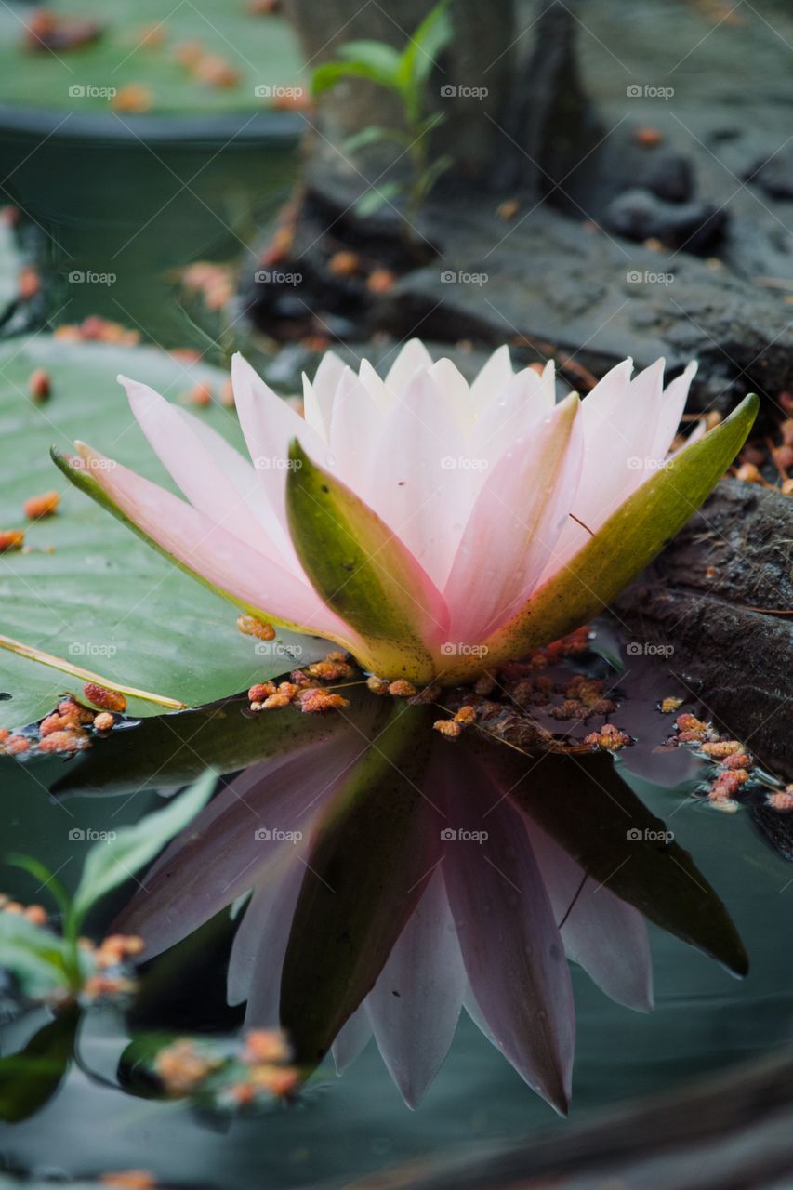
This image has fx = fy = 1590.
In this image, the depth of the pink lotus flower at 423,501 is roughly 10 inches.
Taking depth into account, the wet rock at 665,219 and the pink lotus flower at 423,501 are 8 inches apart.
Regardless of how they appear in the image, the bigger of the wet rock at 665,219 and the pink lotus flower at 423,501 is the pink lotus flower.
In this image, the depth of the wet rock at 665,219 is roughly 17 inches.
